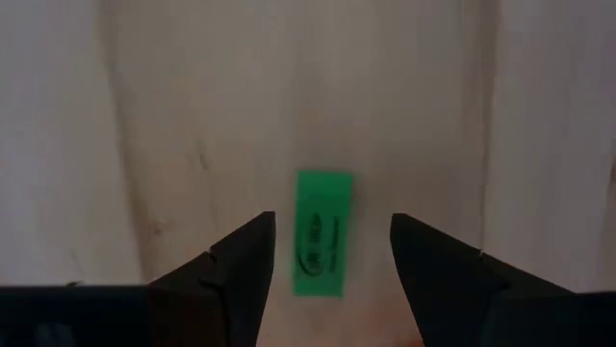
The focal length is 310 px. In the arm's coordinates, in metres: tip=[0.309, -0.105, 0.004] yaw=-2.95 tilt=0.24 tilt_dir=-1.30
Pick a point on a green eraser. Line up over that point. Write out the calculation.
Green eraser: pixel (322, 245)
Spot straight below the gripper: (336, 221)
Gap right in the picture ≈ -0.006 m
Gap up in the picture ≈ -0.010 m
Picture right, in the arm's axes = (cos(yaw), sin(yaw)) = (cos(-2.95), sin(-2.95)) = (-0.982, -0.190)
Picture up, in the arm's axes = (-sin(yaw), cos(yaw)) = (0.190, -0.982)
Move = gap right · picture right + gap up · picture up = -0.006 · (-0.982, -0.190) + (-0.010) · (0.190, -0.982) = (0.004, 0.011) m
New position = tip + move = (0.309, -0.105) + (0.004, 0.011) = (0.313, -0.094) m
Distance to move = √(0.004² + 0.011²) = 0.012 m
Lined up before the move (within 0.02 m)? 0.012 < 0.02, so yes
